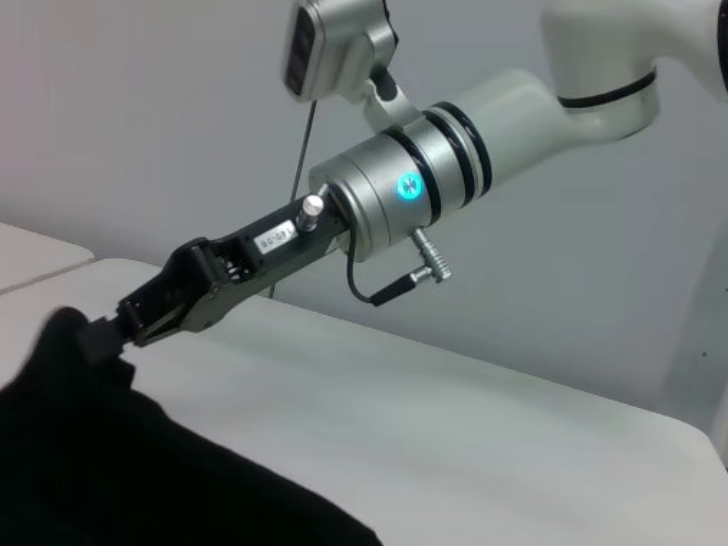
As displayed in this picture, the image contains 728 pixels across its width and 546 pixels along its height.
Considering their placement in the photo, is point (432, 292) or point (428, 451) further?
point (432, 292)

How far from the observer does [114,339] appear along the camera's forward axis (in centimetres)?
48.9

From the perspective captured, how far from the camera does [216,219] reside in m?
0.871

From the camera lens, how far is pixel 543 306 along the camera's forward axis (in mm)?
831

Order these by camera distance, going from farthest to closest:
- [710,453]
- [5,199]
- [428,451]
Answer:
[5,199] → [710,453] → [428,451]

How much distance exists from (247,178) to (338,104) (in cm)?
11.7

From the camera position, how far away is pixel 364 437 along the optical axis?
594 mm

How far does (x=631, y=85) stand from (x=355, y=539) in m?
0.304

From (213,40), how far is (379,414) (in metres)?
0.406

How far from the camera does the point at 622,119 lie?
20.79 inches

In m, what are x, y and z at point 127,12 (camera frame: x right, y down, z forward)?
(-0.225, -0.249, 0.841)

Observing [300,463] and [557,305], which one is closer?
[300,463]

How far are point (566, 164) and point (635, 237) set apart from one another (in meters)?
0.092

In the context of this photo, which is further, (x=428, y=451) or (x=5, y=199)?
(x=5, y=199)

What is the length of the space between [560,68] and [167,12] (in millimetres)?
447

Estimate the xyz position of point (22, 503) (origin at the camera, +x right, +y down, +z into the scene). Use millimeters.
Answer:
(-159, 108, 412)

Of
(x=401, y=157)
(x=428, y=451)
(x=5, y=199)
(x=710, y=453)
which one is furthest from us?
(x=5, y=199)

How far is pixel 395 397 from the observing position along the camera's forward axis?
0.680m

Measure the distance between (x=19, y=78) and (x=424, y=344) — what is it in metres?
0.479

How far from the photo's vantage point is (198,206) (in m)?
0.871

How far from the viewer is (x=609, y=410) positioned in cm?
78.0

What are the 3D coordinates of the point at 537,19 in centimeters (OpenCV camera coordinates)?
(15.3, -22.4, 77.7)

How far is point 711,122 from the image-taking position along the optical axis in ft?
2.536
